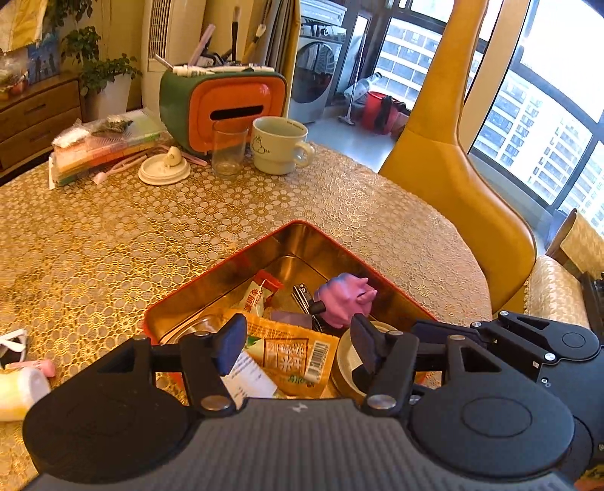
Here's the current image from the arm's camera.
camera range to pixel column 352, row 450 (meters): 0.045
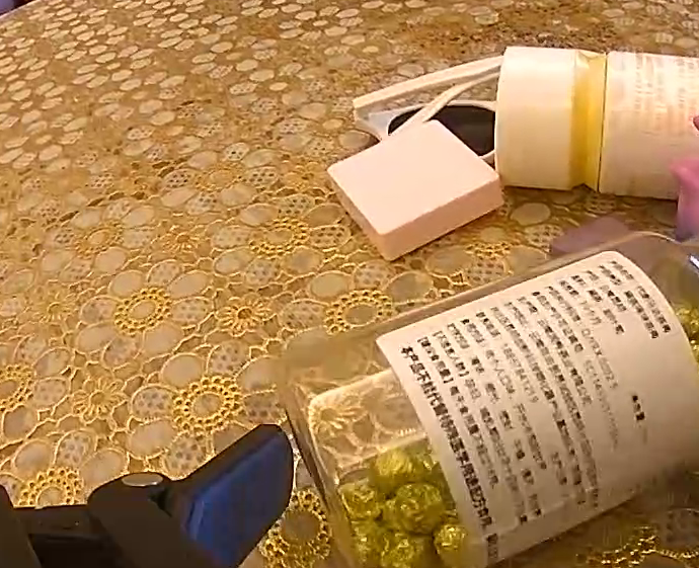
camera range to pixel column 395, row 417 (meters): 0.122
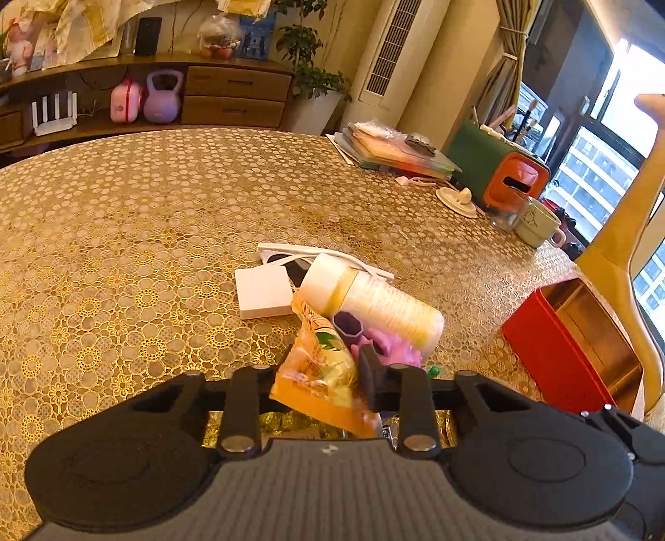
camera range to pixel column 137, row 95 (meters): 1.035
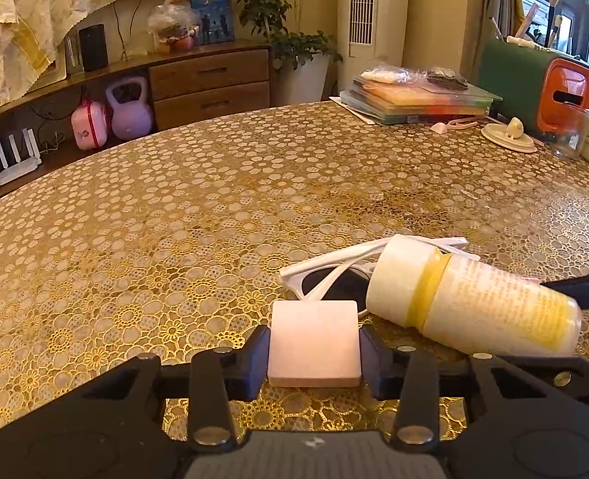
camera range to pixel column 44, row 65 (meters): 1.082
